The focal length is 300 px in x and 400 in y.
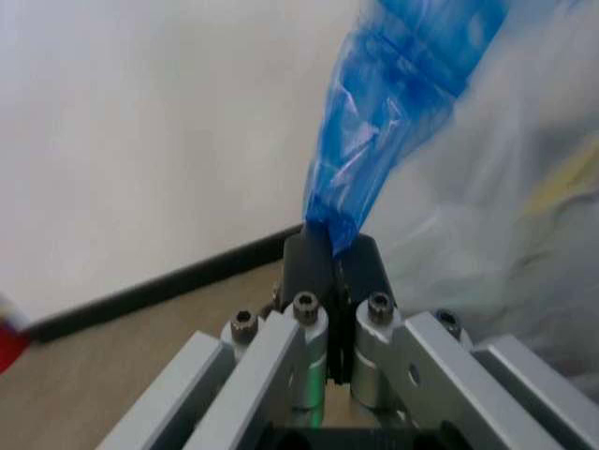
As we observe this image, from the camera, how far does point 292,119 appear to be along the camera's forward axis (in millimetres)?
514

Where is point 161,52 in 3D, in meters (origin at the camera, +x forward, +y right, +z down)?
(0.435, -0.200, -0.191)

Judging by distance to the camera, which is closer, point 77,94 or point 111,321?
point 77,94

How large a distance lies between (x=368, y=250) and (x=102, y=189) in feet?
1.79

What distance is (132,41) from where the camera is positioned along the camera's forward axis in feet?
1.38

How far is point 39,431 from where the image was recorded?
54.9 cm

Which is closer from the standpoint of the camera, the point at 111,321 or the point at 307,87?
the point at 307,87

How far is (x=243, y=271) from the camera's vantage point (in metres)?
0.64

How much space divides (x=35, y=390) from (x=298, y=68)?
708 millimetres

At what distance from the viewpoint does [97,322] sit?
2.145ft

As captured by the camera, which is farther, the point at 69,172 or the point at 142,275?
the point at 142,275

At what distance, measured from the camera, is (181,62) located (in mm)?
444

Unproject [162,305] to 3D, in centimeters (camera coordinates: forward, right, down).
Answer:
(65.0, -29.6, 12.4)

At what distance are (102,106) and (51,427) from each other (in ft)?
1.47

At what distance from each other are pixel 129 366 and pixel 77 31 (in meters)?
0.44

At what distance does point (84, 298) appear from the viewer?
624mm

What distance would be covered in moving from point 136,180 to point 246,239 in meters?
0.22

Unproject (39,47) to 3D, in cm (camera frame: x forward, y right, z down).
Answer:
(40.7, -35.5, -18.6)

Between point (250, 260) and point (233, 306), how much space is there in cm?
8.0

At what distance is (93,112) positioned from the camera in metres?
0.46

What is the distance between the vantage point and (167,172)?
0.52 metres
